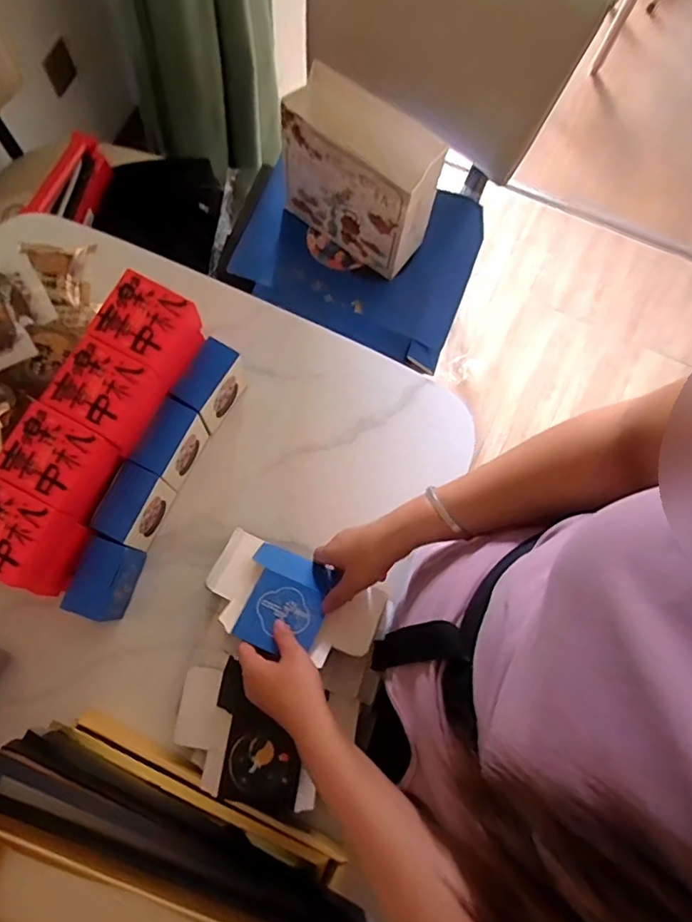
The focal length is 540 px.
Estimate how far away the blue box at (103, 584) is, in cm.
63.7
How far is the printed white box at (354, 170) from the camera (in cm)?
92.9
